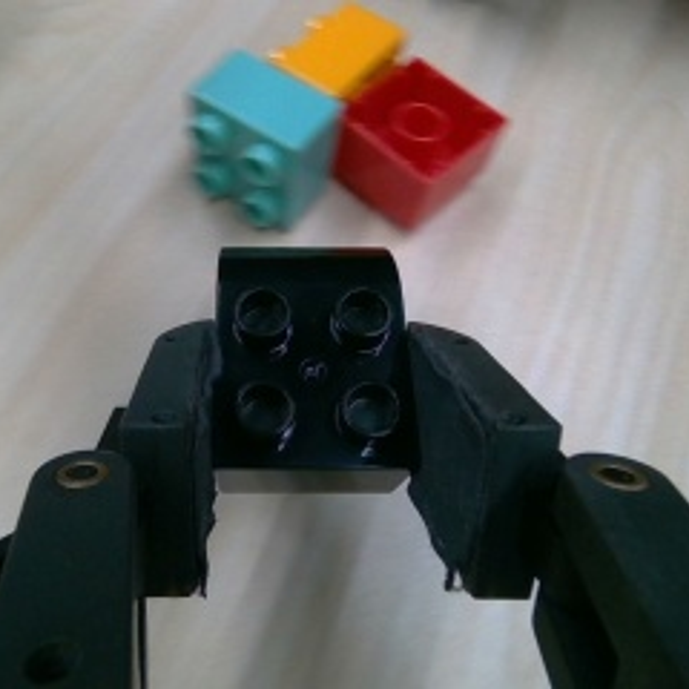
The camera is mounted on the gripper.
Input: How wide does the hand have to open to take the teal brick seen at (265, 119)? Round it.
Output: About 0.04 metres
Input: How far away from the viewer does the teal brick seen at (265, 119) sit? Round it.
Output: About 0.14 metres
